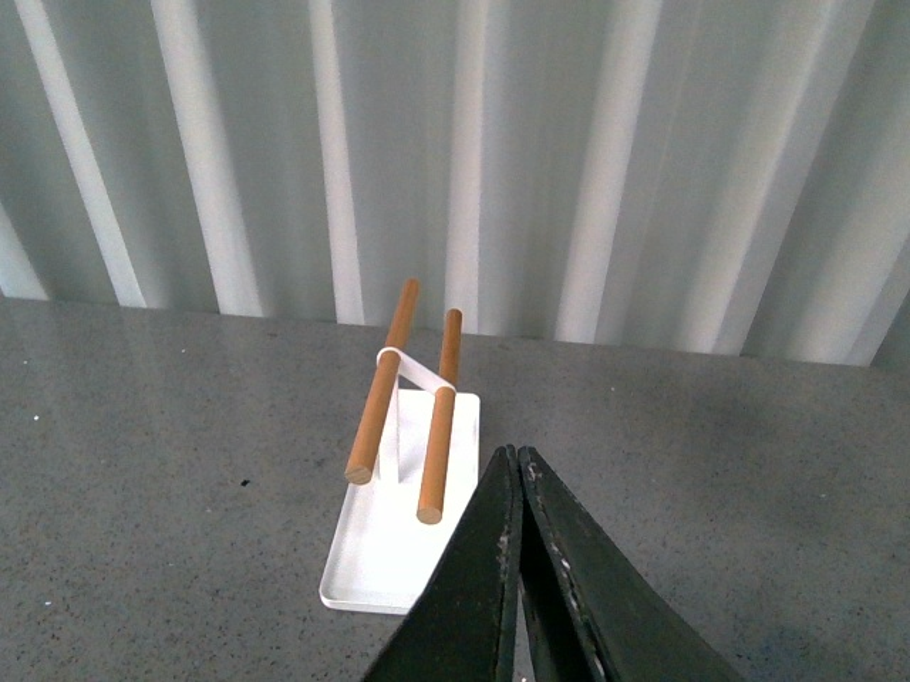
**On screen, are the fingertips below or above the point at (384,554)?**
Above.

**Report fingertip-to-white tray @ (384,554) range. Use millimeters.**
345 mm.

